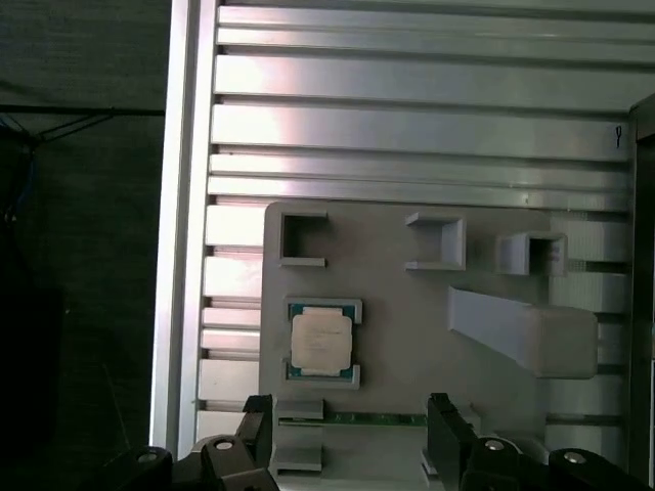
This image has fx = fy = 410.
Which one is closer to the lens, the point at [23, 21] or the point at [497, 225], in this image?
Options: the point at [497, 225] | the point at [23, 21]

the point at [497, 225]

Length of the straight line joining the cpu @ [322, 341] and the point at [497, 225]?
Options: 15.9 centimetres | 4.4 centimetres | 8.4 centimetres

15.9 centimetres

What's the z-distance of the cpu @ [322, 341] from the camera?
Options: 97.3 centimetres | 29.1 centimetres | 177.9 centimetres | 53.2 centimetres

29.1 centimetres

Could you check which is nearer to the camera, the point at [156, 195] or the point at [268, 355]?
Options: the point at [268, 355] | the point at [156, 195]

the point at [268, 355]

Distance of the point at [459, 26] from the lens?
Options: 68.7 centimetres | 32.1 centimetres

32.1 centimetres

